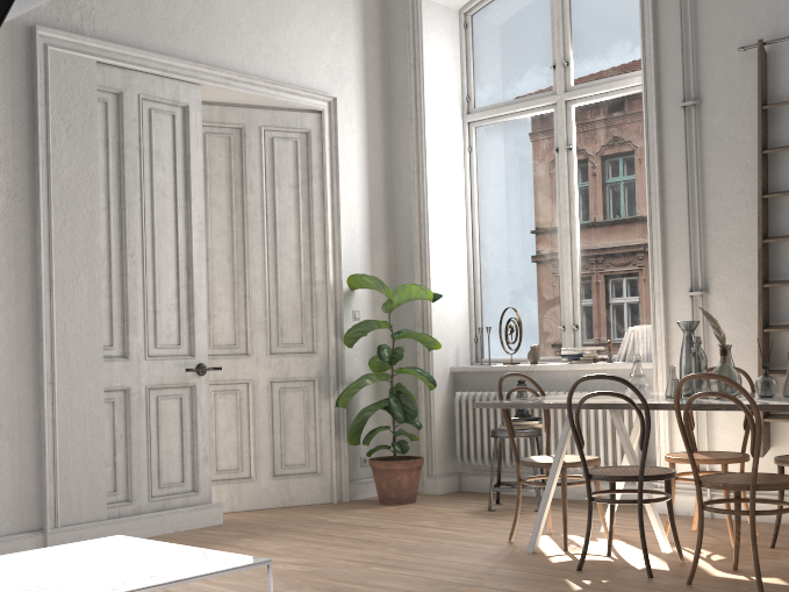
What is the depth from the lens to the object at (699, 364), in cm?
513.1
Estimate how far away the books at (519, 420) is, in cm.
688.7
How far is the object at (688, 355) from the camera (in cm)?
528.1
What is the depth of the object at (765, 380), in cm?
489.7
